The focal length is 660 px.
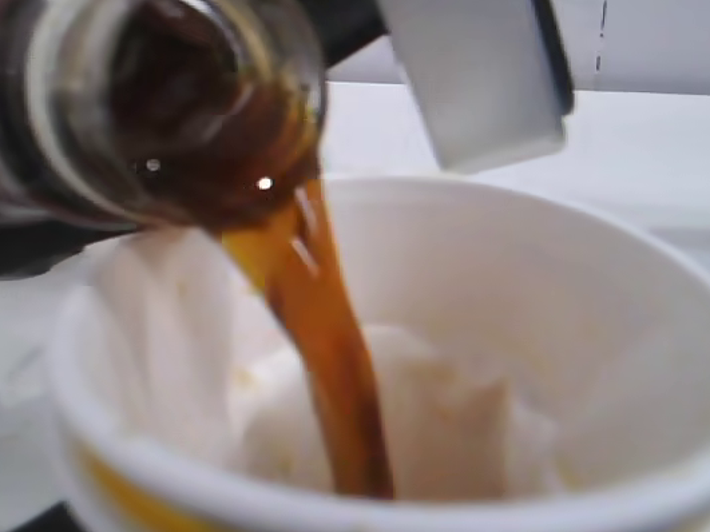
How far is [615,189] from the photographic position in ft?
1.272

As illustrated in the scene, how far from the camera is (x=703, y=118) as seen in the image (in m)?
0.483

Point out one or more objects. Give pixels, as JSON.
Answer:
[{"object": "cup", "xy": [457, 278]}]

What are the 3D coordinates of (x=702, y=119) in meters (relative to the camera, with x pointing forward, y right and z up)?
(0.480, 0.252, 0.107)

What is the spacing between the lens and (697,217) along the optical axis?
0.350 m

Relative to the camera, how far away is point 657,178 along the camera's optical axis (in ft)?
1.302

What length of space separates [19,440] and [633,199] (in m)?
0.323

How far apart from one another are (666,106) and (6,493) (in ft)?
1.650

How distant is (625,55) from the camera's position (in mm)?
557

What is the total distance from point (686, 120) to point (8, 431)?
466 mm

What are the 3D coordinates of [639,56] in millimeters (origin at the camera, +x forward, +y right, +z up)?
(553, 239, 176)

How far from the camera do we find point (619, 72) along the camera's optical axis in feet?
1.855

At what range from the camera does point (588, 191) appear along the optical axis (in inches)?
15.18

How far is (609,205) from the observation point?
1.206 ft
